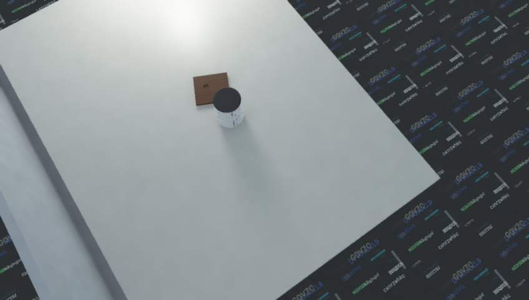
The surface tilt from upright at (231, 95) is 90°.
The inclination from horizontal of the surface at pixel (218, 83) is 0°.
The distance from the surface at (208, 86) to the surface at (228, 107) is 17 cm.
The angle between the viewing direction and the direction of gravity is 20°.
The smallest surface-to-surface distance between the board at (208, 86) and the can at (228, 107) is 1 cm.
